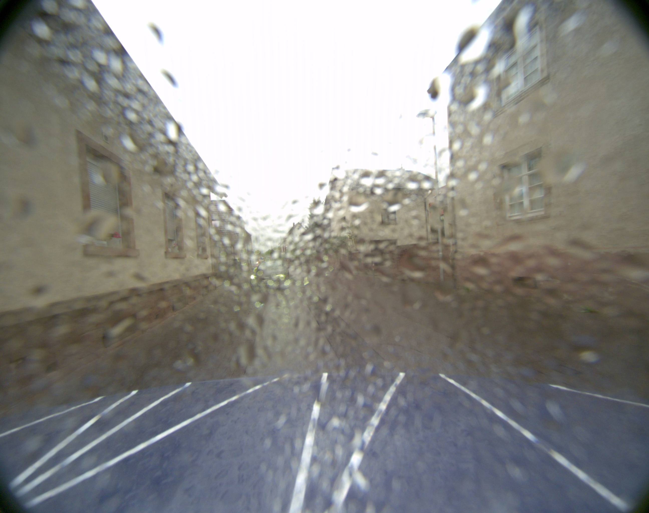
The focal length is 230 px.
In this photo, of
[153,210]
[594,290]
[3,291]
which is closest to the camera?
[3,291]

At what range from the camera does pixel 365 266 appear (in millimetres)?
17726

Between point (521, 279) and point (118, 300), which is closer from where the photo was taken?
point (118, 300)

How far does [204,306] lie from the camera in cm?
852

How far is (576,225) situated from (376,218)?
14.2m

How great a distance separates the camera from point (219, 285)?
15.3 meters

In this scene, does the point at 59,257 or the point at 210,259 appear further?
the point at 210,259

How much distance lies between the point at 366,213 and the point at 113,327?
16.5 m

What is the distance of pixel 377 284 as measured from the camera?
36.2 feet

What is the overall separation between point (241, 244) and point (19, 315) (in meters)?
21.9

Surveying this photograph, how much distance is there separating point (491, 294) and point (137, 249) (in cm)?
917

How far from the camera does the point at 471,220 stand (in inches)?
277

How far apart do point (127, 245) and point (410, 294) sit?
8043mm

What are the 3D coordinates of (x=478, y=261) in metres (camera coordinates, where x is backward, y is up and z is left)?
(-6.75, -0.08, -4.53)

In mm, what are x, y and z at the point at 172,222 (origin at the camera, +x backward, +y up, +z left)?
(-7504, 1201, 5032)

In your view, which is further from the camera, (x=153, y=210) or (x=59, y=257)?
(x=153, y=210)

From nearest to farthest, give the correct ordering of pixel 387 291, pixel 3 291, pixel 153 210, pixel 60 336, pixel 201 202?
pixel 3 291, pixel 60 336, pixel 153 210, pixel 387 291, pixel 201 202

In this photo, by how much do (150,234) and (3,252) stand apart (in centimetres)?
333

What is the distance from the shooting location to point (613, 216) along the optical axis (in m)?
3.99

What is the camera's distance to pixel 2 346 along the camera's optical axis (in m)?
2.55

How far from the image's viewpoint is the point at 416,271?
9860mm

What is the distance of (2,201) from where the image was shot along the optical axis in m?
2.71

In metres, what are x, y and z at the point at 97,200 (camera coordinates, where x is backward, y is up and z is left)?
(-4.36, 1.13, 4.37)
